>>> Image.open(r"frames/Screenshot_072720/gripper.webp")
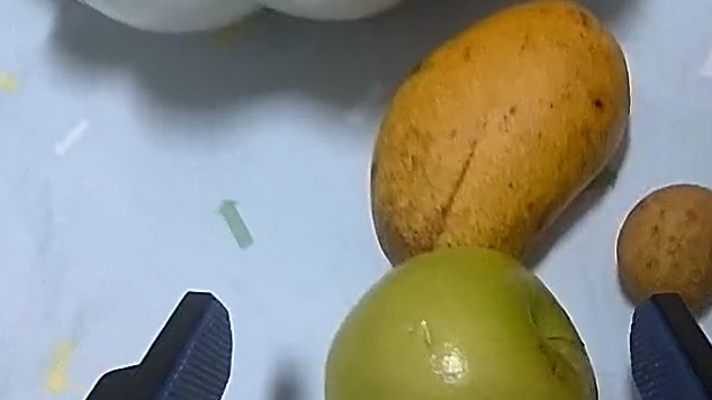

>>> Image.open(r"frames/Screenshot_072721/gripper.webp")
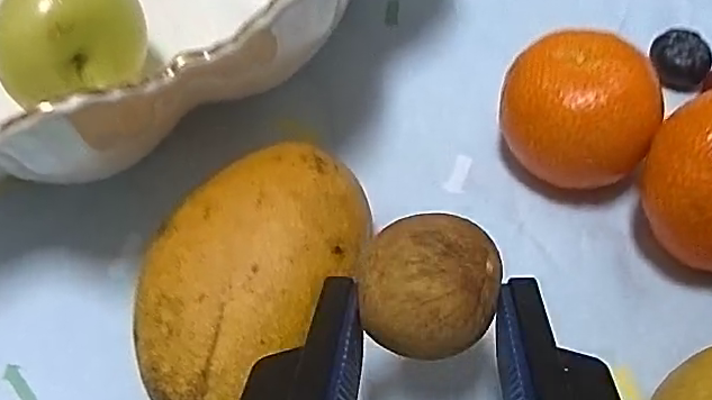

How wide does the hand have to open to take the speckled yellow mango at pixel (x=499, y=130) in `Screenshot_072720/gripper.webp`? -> about 0.046 m
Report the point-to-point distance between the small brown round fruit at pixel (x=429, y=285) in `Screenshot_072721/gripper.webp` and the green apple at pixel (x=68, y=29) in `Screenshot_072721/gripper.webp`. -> about 0.124 m
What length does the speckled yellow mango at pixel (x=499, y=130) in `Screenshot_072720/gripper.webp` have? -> about 0.071 m
